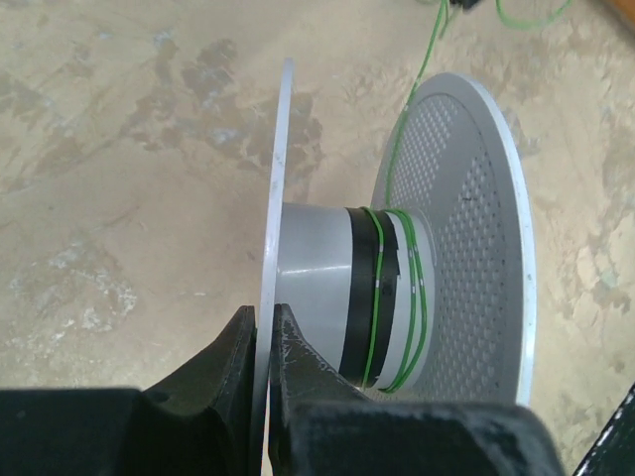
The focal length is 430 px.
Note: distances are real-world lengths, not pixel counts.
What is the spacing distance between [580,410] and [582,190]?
0.726ft

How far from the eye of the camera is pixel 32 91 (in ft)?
1.096

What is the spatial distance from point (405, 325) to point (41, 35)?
37.8 centimetres

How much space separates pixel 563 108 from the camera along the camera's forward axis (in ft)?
1.532

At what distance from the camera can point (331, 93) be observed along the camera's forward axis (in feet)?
1.317

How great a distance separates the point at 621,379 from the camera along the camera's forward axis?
44.7cm

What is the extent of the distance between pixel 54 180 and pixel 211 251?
0.139m

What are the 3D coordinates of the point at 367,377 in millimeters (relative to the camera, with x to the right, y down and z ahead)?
(19, 54, 165)

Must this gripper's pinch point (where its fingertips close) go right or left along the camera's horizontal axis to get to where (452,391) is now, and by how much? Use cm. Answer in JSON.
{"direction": "right", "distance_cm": 6.1}

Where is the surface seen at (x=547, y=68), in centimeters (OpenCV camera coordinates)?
(24.3, -17.9, 46.8)

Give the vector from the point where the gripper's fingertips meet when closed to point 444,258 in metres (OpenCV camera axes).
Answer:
(0.063, -0.019, 0.011)

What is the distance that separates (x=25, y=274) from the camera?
318 millimetres

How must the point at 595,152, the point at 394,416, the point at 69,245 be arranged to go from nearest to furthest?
the point at 394,416
the point at 69,245
the point at 595,152

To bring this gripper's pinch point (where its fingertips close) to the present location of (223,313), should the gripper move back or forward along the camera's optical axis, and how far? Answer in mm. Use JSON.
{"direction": "forward", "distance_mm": 208}

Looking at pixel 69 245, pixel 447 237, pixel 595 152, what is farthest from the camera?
pixel 595 152

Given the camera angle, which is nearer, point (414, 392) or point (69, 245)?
point (414, 392)

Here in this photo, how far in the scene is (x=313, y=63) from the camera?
400mm

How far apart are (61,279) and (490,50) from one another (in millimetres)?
463

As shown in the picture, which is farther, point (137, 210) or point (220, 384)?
point (137, 210)

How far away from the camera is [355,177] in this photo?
1.308ft

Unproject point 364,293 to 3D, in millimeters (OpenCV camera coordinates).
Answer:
(17, 20, 159)

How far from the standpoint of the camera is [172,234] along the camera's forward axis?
350mm

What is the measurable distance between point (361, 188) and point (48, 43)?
0.297 meters

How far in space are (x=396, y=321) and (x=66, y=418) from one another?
0.456 ft

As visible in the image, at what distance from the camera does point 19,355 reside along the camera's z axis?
0.311m

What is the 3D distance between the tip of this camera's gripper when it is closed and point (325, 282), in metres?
0.025

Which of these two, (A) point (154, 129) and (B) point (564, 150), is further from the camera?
(B) point (564, 150)
